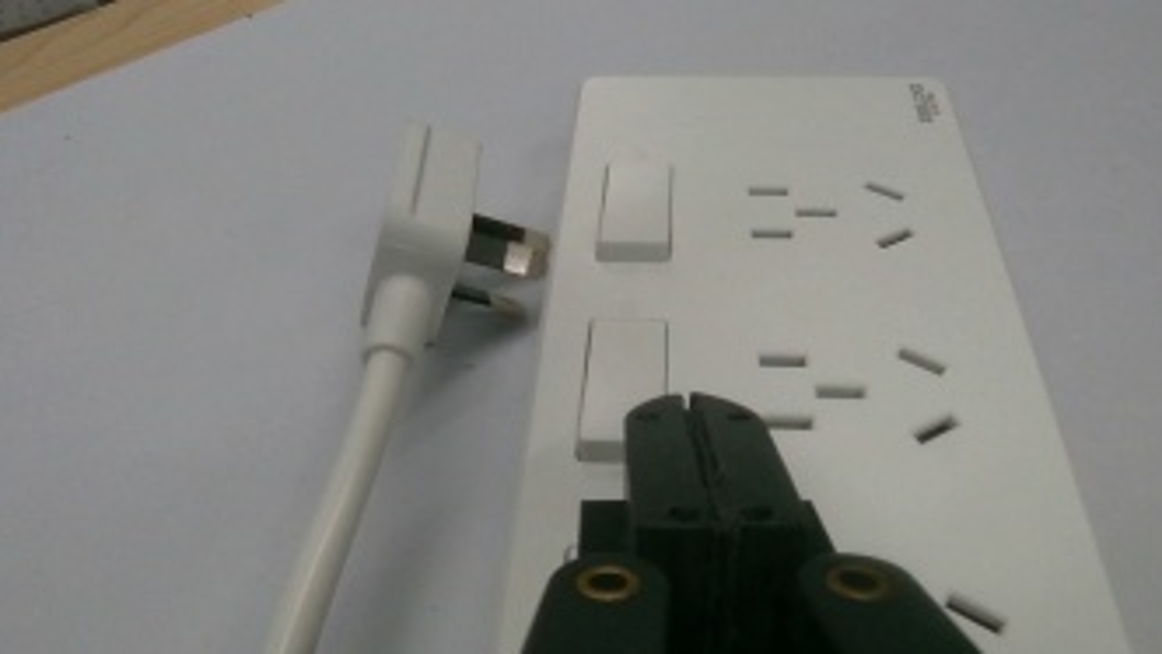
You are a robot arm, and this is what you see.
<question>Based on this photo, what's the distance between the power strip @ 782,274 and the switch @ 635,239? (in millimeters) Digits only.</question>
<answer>28</answer>
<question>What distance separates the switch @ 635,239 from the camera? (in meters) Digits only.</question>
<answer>0.143</answer>
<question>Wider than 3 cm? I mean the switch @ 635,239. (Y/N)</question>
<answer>N</answer>
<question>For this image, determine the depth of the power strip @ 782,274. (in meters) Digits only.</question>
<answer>0.141</answer>
